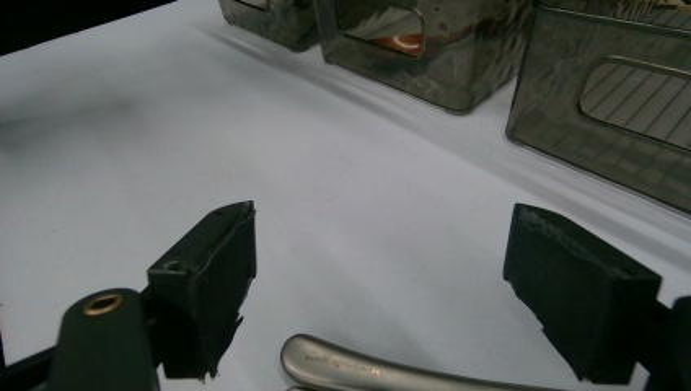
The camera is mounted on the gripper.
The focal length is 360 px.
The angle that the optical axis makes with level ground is 46 deg.
